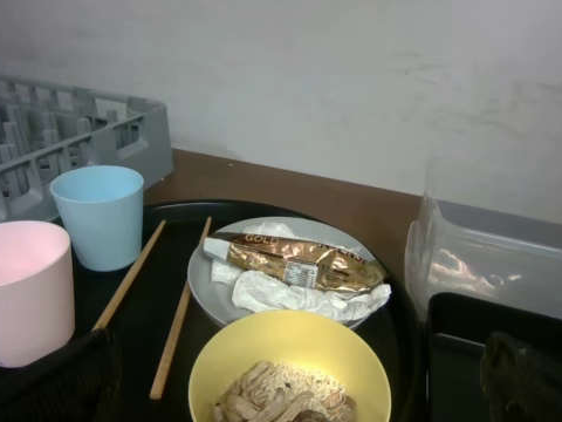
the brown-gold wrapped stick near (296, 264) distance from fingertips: 261 mm.
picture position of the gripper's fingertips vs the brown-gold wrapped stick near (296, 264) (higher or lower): Lower.
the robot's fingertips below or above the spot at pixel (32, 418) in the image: Above.
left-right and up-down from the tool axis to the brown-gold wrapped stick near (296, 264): Left 3 mm / down 123 mm.
